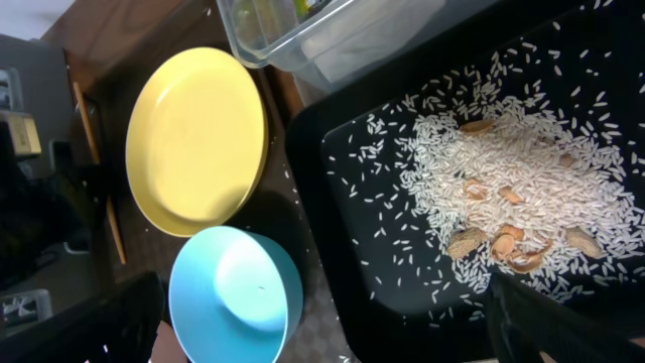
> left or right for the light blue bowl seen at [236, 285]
left
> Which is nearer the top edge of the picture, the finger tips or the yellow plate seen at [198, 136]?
the yellow plate seen at [198, 136]
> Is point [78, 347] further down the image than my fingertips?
yes
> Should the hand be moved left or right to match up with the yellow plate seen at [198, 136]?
left
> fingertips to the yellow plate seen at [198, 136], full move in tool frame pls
left by 13 centimeters, down by 3 centimeters and forward by 25 centimeters
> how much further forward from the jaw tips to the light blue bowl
16 centimeters
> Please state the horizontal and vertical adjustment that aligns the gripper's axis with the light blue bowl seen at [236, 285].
left by 8 centimeters and down by 14 centimeters
